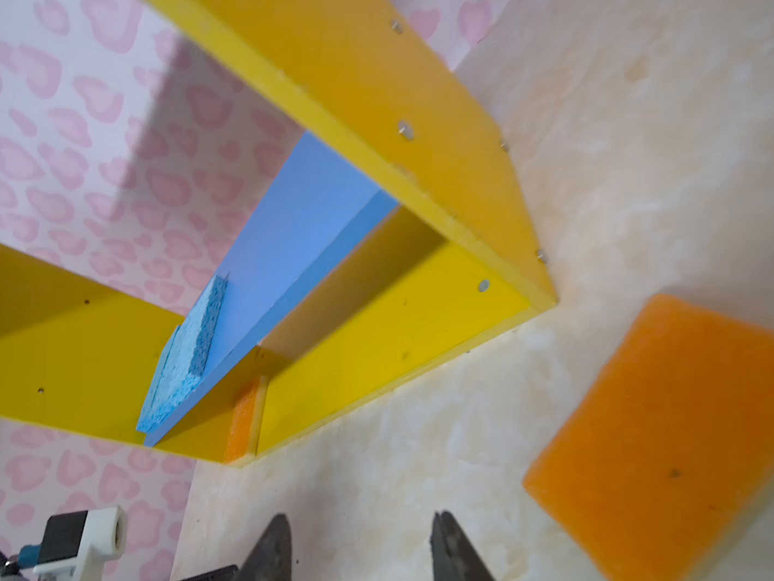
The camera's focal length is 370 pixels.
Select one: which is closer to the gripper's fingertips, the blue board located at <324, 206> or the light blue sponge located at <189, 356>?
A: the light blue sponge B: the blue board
B
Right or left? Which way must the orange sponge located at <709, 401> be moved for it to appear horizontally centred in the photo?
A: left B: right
A
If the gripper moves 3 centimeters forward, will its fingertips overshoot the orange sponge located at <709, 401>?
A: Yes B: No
B
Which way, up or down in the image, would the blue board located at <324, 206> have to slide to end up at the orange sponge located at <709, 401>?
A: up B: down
B
